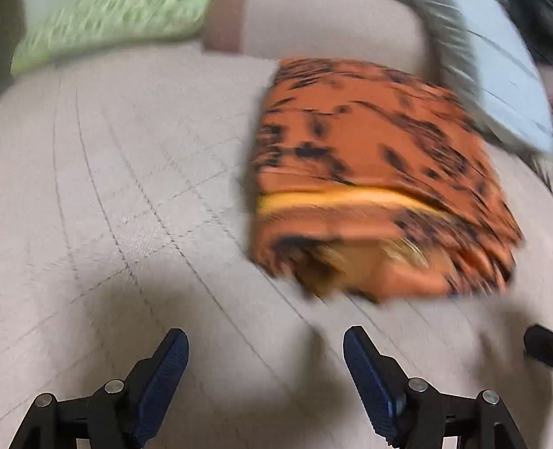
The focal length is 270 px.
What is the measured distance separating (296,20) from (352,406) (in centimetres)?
71.5

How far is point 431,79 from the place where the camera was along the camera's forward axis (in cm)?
52.1

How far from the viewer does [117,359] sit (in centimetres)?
14.7

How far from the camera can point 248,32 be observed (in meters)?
0.535

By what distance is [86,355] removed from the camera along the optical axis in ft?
0.470

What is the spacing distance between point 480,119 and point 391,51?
0.844 ft

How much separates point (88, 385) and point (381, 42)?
2.519ft

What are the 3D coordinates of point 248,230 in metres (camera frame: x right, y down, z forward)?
(-0.024, 0.005, 0.234)

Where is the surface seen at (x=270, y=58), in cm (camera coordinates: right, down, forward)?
(-0.9, -39.0, 55.3)

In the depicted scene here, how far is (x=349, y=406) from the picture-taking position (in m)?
0.149

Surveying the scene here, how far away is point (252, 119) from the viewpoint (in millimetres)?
363

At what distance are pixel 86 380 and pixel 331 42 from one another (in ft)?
2.342

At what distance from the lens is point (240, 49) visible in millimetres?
553

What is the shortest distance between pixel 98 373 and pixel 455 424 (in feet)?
0.672

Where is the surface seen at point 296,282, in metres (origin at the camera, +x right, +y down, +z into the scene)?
(0.015, 0.044, 0.206)

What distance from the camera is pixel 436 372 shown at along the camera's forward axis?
0.169m

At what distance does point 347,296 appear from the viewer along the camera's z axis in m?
0.205
